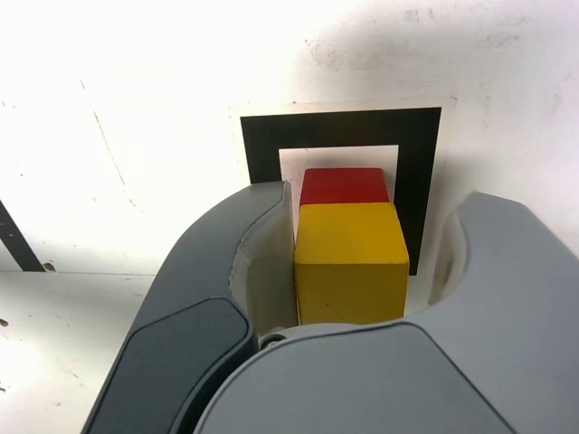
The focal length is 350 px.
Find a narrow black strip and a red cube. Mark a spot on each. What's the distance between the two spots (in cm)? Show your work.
Narrow black strip: pixel (16, 245), depth ≈ 25.2 cm
Red cube: pixel (344, 185), depth ≈ 16.9 cm
Gap across the image ≈ 22.5 cm
Depth gap = 25.2 − 16.9 = 8.3 cm
Total distance = √(gap across the image² + depth gap²) = √(22.5² + 8.3²) = 24.0 cm
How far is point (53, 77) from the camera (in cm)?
17.9
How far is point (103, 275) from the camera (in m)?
0.258
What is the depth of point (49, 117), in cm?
19.2
